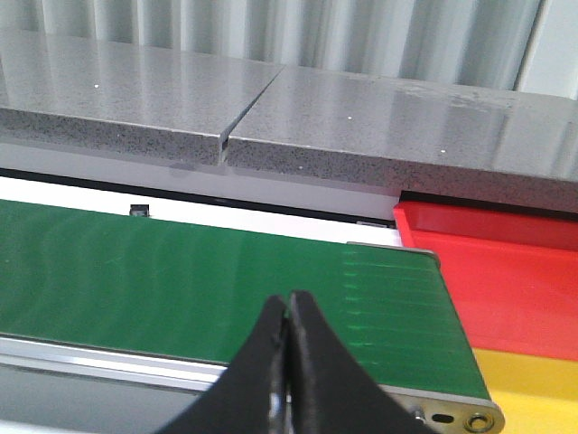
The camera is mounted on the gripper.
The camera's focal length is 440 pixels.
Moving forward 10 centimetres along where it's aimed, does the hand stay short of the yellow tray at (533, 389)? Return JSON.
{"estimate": true}

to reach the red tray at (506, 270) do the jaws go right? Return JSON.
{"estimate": true}

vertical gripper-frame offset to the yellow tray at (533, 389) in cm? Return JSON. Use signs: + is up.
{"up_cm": -17.5}

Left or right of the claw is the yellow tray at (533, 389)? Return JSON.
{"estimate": "right"}

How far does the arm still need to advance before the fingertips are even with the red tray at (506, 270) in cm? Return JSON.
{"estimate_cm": 34.1}

